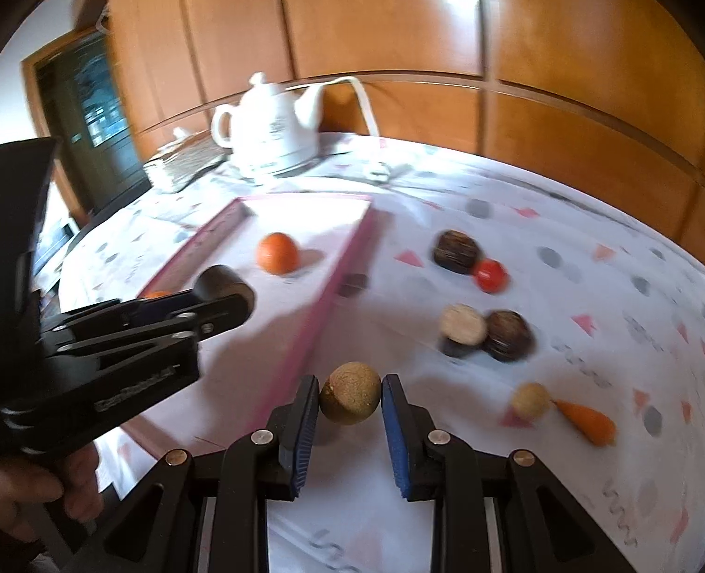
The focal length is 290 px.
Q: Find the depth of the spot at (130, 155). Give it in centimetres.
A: 279.1 centimetres
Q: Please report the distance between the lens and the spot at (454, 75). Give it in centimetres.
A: 33.4 centimetres
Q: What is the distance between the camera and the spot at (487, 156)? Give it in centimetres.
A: 39.4 centimetres
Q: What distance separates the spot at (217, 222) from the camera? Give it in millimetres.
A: 320 millimetres
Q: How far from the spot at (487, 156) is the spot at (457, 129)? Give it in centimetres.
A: 6.3 centimetres
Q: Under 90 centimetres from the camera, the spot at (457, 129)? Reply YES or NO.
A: YES
